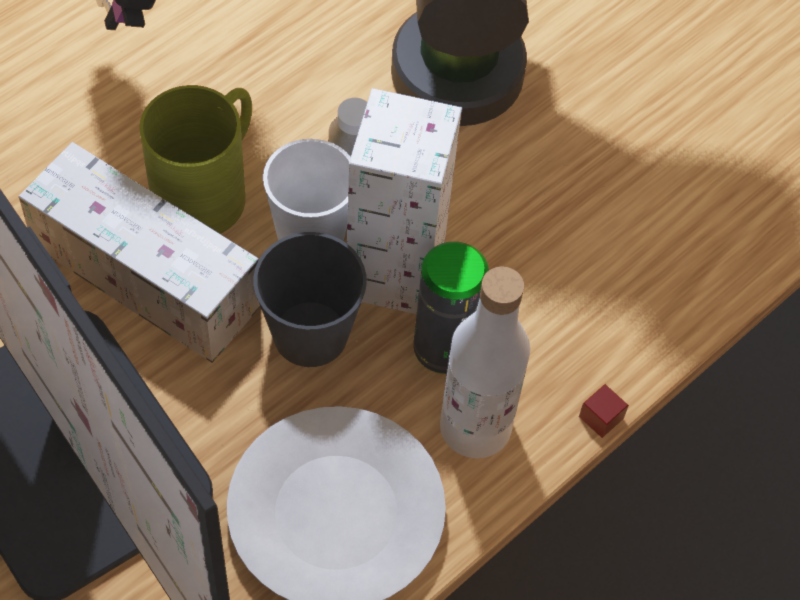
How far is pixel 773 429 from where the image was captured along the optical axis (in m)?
2.218

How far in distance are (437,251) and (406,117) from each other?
0.108 metres

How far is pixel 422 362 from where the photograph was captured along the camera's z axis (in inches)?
54.57

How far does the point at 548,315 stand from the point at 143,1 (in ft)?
1.421

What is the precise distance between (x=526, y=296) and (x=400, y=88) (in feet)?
0.778

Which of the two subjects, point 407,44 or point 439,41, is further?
point 407,44

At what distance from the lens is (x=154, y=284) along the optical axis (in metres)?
1.332

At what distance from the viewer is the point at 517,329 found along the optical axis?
1.215m

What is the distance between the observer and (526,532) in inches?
83.79

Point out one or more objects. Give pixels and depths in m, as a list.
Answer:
- box (400, 192): 1.263 m
- cup (308, 188): 1.424 m

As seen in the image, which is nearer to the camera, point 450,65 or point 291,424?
point 291,424

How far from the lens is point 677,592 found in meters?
2.097

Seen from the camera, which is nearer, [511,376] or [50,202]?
[511,376]

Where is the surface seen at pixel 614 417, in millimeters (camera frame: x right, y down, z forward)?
(176, 96, 1348)

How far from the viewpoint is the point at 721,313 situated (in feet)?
4.700

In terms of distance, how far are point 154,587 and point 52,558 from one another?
83 millimetres

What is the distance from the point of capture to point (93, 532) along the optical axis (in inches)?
51.03

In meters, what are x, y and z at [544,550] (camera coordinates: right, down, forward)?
(0.186, 0.322, 2.117)
